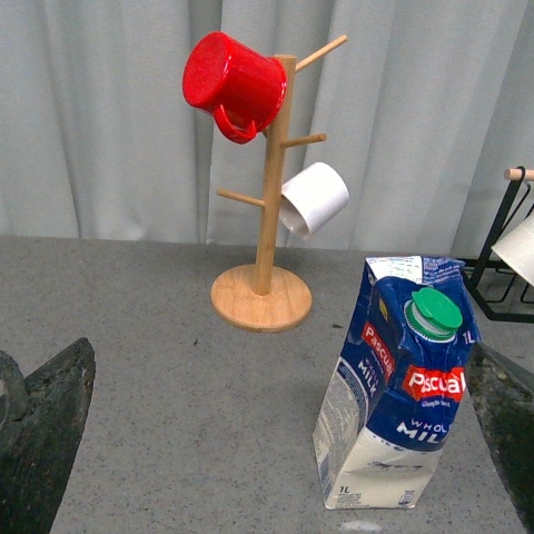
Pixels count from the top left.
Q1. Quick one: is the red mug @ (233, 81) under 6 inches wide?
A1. Yes.

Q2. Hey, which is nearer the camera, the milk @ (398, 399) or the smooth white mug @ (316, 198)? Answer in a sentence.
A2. The milk @ (398, 399) and the smooth white mug @ (316, 198) differ in depth, and the closer of them is the milk.

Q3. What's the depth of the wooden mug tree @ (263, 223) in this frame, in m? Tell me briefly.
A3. The depth of the wooden mug tree @ (263, 223) is 0.514 metres.

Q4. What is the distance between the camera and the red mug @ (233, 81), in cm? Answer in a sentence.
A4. Along the camera's viewing axis, the red mug @ (233, 81) is 37.1 centimetres out.

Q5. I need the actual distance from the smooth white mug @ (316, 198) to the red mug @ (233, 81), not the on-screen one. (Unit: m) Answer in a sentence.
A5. Between the smooth white mug @ (316, 198) and the red mug @ (233, 81), the distance is 0.173 metres.

